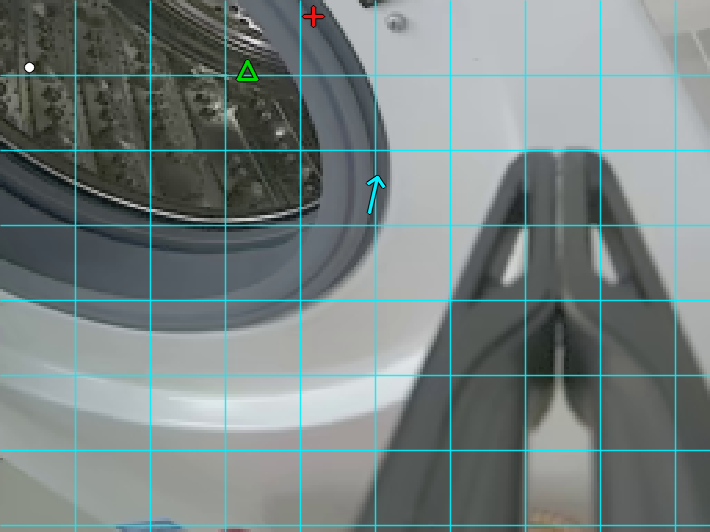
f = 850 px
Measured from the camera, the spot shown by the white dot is 71.7 cm away.
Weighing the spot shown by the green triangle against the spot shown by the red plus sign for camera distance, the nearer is the spot shown by the red plus sign.
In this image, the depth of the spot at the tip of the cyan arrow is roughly 43.5 cm.
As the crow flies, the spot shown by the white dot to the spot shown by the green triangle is 21.2 cm.
